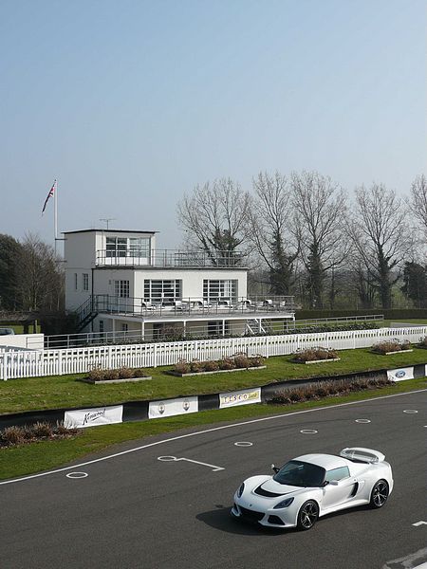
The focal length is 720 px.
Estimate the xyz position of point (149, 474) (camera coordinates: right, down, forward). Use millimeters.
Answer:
(-1745, 5185, 19625)

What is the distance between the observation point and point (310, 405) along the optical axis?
31188mm

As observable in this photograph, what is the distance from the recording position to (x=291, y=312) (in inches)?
2185

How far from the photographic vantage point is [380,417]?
1112 inches

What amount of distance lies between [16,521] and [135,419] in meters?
11.7

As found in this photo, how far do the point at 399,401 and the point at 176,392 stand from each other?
10.1m

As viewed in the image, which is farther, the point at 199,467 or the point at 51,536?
the point at 199,467

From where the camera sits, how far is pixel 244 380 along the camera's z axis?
119 ft

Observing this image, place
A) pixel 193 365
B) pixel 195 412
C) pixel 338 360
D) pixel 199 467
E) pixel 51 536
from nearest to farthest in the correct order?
pixel 51 536 → pixel 199 467 → pixel 195 412 → pixel 193 365 → pixel 338 360

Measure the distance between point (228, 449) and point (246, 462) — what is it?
191cm

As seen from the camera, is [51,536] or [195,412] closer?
[51,536]

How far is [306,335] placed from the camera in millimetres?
45906

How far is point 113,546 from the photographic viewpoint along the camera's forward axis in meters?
13.7

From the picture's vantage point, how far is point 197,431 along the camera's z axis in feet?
83.6

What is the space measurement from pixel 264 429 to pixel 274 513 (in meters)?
11.6

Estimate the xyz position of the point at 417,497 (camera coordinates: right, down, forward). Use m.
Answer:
(4.84, 5.07, 17.14)

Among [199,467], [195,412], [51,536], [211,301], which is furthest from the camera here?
[211,301]

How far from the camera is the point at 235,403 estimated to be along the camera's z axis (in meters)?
30.6

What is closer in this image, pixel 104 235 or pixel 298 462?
pixel 298 462

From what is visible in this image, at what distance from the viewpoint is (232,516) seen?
15.5 meters

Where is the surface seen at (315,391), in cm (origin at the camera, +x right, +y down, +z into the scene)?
(467, 488, 3294)

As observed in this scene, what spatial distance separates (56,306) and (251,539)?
64009 mm

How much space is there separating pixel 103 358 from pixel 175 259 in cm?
2330
